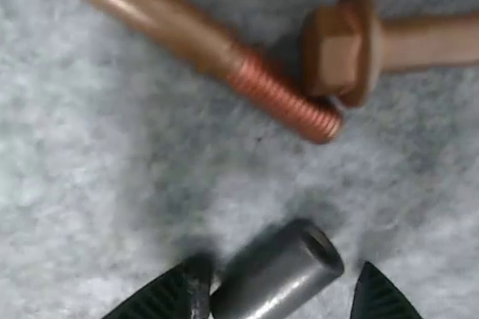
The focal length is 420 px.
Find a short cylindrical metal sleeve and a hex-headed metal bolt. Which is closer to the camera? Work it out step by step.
Short cylindrical metal sleeve: pixel (275, 280), depth: about 10.5 cm
Hex-headed metal bolt: pixel (182, 36), depth: about 7.6 cm
Depths: 7.6 < 10.5
Closer to the camera: hex-headed metal bolt
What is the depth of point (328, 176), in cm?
10.6
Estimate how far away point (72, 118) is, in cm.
9.3
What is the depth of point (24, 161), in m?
0.098
